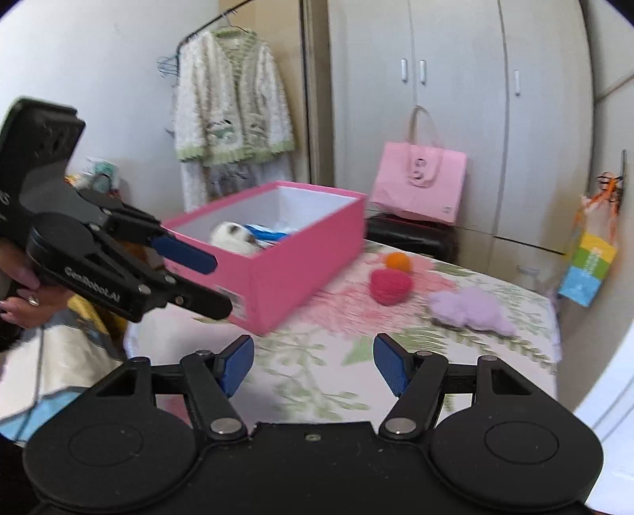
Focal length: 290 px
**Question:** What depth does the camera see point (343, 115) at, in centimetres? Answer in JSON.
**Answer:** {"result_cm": 109.0}

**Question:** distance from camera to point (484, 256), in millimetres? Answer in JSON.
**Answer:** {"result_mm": 1033}

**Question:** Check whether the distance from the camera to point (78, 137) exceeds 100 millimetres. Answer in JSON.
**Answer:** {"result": true}

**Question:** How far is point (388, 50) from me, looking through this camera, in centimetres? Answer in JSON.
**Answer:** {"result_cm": 85.6}

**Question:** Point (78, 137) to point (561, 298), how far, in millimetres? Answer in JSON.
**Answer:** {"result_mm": 1285}

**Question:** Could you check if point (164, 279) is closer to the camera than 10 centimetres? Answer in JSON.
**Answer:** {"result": false}

